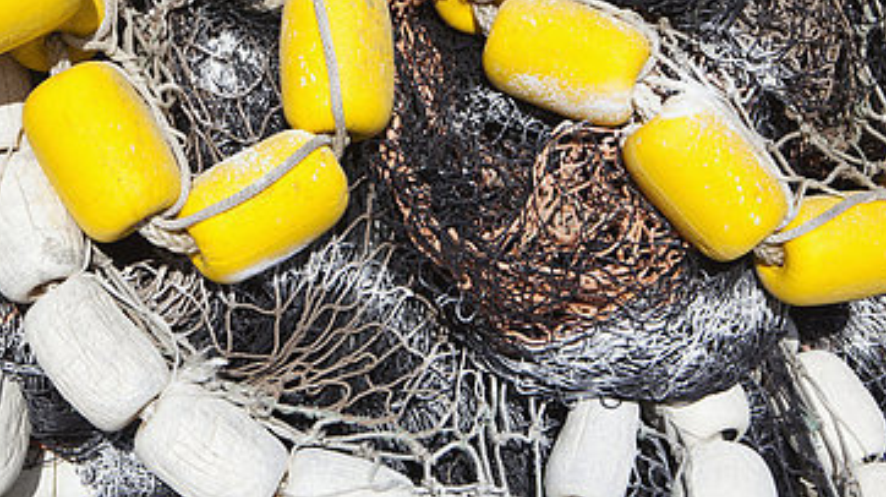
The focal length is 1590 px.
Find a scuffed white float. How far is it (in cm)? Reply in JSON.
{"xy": [20, 226], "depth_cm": 126.1}
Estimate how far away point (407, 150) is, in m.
1.333
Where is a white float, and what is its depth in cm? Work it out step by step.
Pixel: (94, 353)
Edge pixels: (47, 292), (138, 412)
Apparent size = sqrt((138 - 47)**2 + (412 - 292)**2) = 151 px
True size ~ 11.9 cm
Depth = focal length * true size / apparent size = 1590 * 11.9 / 151 = 125.3 cm
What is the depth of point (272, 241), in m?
1.262
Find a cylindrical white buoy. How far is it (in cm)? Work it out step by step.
Pixel: (211, 454)
Edge pixels: (150, 407), (270, 495)
Apparent size = sqrt((270 - 150)**2 + (495 - 407)**2) = 149 px
True size ~ 11.9 cm
Depth = focal length * true size / apparent size = 1590 * 11.9 / 149 = 127.0 cm
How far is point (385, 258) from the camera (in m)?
1.379
